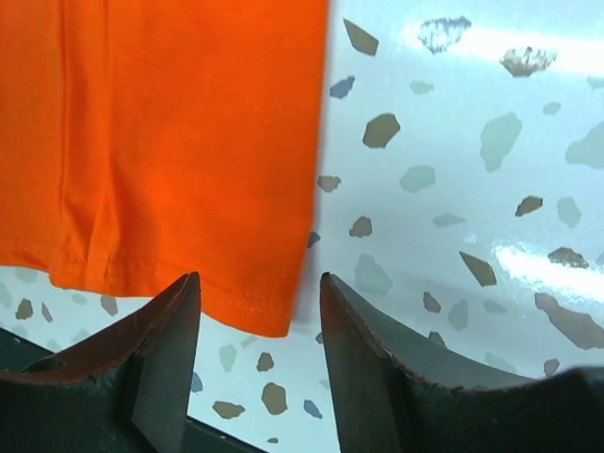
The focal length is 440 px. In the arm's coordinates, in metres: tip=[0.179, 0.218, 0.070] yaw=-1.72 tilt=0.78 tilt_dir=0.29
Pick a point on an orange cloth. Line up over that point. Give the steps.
Orange cloth: at (136, 96)
Spot straight below the gripper: (308, 249)
Gap right in the image ≈ -0.084 m
Gap up in the image ≈ 0.069 m
Image right, in the arm's axes = (cos(yaw), sin(yaw)) = (cos(-1.72), sin(-1.72)) = (-0.149, -0.989)
Image up, in the arm's axes = (-sin(yaw), cos(yaw)) = (0.989, -0.149)
Move = gap right * image right + gap up * image up = -0.084 * (-0.149, -0.989) + 0.069 * (0.989, -0.149) = (0.081, 0.073) m
Goal = tip + move = (0.179, 0.218) + (0.081, 0.073) = (0.260, 0.291) m
Distance to move = sqrt(0.081^2 + 0.073^2) = 0.109 m
Already lined up (within 0.02 m)? 0.109 >= 0.02, so no
